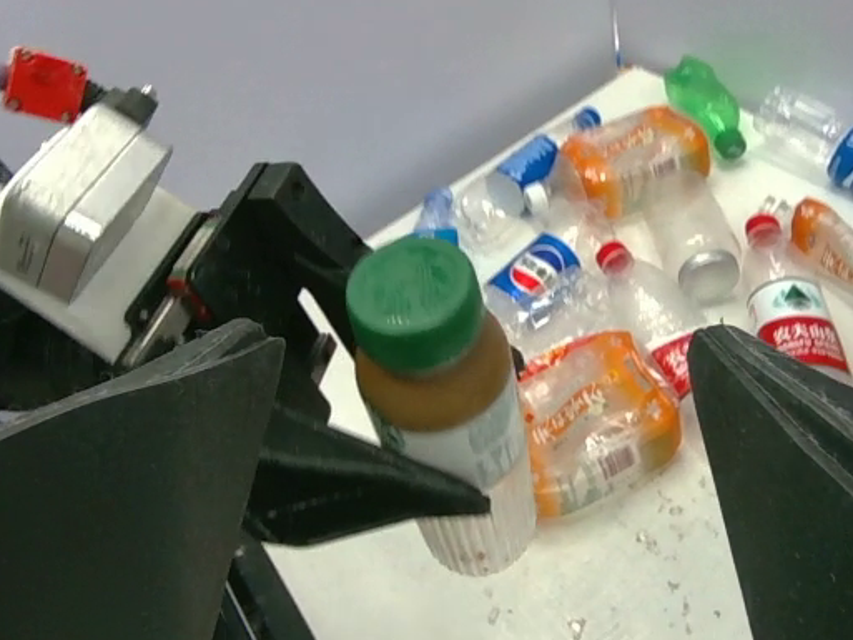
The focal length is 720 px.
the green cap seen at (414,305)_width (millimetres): 38
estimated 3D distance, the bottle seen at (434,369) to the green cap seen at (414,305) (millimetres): 20
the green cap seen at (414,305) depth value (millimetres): 209
